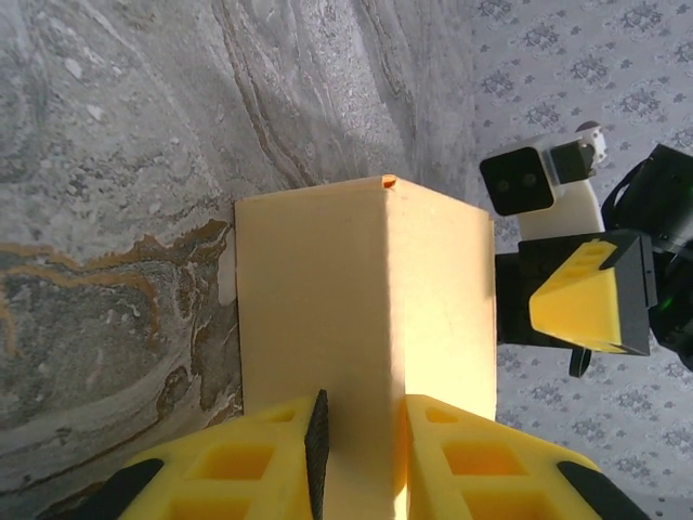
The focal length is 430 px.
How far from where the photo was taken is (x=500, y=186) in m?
0.27

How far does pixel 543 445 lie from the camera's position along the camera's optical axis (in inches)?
2.62

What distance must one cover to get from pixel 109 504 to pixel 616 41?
76.2 centimetres

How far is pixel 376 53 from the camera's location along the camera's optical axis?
208 mm

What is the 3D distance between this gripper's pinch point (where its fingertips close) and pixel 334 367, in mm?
13

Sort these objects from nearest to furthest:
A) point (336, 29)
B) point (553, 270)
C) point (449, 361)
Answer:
point (449, 361) < point (336, 29) < point (553, 270)

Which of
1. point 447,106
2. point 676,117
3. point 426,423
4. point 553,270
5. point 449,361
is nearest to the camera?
point 426,423

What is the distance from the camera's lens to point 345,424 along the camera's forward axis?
0.09 m

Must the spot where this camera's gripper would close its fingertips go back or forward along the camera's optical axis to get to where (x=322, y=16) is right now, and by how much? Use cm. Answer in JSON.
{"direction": "forward", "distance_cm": 5.9}

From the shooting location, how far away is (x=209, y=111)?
0.10m

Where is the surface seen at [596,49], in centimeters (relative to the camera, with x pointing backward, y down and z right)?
(-60.8, -30.6, 35.4)

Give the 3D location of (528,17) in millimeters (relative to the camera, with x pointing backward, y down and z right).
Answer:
(-631, -364, 266)

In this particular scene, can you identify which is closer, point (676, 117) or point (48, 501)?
point (48, 501)

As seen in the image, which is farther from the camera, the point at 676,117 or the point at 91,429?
the point at 676,117

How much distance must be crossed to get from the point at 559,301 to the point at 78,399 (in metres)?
0.18

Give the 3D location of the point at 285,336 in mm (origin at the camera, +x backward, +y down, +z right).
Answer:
(-99, 18, -15)

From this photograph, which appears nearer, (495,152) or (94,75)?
(94,75)

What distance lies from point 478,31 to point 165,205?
707mm

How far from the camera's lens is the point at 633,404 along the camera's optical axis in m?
0.67

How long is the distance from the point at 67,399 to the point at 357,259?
0.06 m

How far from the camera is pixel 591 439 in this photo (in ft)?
2.31

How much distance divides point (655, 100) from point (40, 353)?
0.75m

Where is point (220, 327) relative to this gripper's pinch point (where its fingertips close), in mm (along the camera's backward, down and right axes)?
(-6, -19, -32)

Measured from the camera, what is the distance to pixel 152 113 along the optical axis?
82 mm

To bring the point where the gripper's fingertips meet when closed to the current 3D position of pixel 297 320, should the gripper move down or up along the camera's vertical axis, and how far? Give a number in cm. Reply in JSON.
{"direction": "up", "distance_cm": 2.1}

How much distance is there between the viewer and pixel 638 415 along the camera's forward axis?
67.2 cm

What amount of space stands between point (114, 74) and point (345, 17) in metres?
0.13
